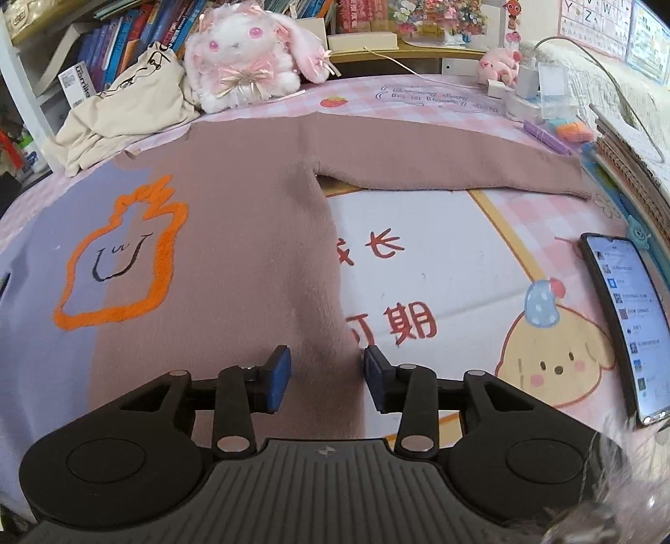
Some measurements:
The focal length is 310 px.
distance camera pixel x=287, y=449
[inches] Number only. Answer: 2.2
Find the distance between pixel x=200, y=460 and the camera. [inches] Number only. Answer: 1.9
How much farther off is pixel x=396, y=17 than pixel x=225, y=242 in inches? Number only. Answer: 7.1
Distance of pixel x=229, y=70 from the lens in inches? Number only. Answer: 14.3
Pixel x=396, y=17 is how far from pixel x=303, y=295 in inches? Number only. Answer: 21.7
